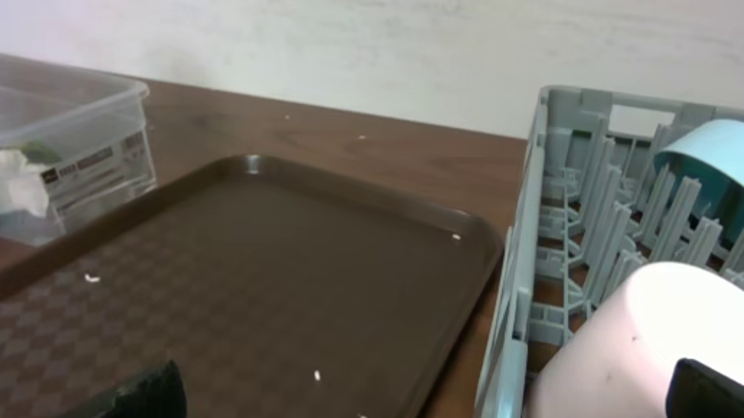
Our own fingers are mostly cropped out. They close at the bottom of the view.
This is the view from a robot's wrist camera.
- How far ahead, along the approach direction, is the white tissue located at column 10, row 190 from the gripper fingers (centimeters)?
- The white tissue located at column 10, row 190 is 23.7 centimeters ahead.
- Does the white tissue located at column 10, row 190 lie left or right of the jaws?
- It's left for the white tissue located at column 10, row 190.
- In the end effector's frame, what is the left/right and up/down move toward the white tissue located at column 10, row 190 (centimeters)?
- The gripper should go 30.1 centimeters left and 4.1 centimeters down.
